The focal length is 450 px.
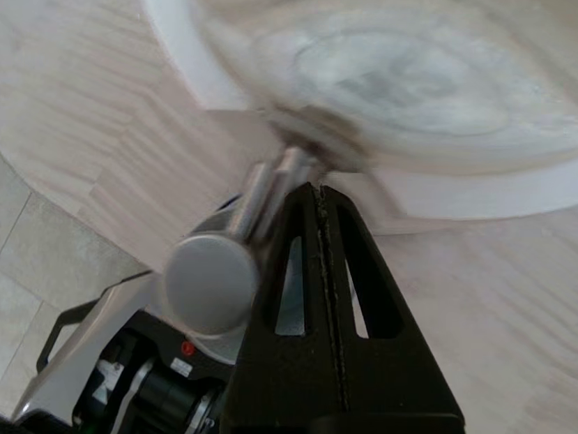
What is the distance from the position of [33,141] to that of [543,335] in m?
0.459

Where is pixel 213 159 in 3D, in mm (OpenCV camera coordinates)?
(-64, -49, 380)

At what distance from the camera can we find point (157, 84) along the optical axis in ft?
1.277

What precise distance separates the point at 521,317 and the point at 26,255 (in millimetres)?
1350

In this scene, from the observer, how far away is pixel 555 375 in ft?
1.135

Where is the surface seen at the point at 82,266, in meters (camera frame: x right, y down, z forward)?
(-0.593, 0.141, 1.266)

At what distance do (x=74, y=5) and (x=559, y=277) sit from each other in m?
0.470

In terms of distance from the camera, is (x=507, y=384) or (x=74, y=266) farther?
(x=74, y=266)

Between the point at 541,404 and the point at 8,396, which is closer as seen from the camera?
the point at 541,404

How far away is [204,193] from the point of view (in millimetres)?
380

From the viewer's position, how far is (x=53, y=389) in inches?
37.52

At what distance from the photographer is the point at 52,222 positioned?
4.212 ft

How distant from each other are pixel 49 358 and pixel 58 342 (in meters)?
0.041

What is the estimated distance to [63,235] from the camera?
1.279 metres

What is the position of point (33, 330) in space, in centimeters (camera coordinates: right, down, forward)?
(-75.2, 33.3, 128.8)

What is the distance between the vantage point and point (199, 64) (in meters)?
0.137

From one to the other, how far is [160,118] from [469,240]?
0.275 meters

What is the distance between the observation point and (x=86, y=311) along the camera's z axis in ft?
3.272

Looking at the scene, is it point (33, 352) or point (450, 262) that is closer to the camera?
point (450, 262)

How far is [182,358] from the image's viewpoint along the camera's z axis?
928 mm

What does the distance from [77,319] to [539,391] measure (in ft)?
3.098
